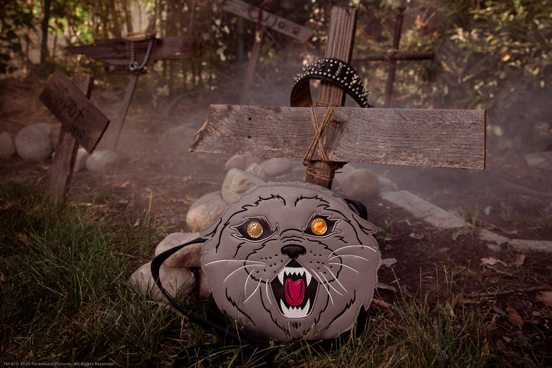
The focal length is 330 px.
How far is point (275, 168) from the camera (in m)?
3.703
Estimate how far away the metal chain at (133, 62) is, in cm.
335.0
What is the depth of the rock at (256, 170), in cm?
283.6
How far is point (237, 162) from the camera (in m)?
3.826
